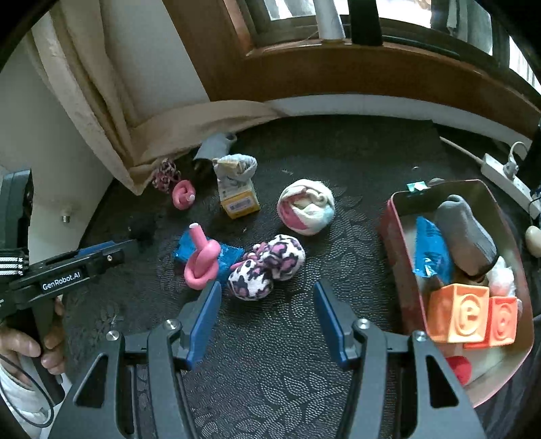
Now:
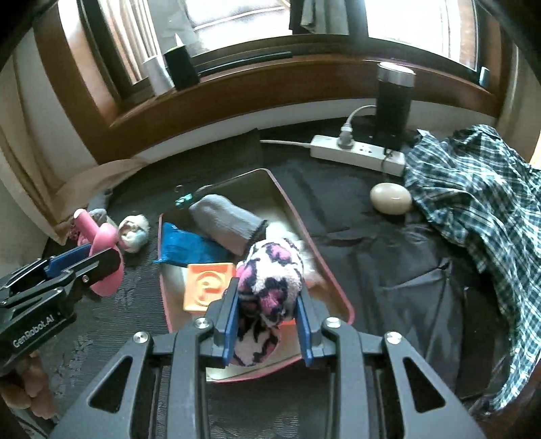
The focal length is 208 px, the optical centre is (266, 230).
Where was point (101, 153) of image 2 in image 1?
[220, 87]
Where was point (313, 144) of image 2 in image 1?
[486, 161]
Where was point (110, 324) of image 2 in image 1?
[247, 341]
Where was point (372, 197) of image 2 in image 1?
[527, 237]
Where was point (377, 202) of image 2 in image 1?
[531, 243]
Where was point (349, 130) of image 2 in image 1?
[514, 162]
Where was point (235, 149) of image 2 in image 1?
[410, 134]
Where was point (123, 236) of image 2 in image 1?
[298, 209]
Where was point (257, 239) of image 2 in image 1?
[493, 264]
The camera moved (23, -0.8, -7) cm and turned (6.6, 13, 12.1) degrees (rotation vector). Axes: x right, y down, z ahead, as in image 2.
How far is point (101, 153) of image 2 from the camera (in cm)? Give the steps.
Match in image 1: (220, 87)
Lens distortion: too large to triangulate
Depth by eye ≈ 42.2 cm
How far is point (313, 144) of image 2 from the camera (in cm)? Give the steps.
Match in image 1: (486, 161)
Lens distortion: too large to triangulate
Depth by eye ≈ 36.9 cm
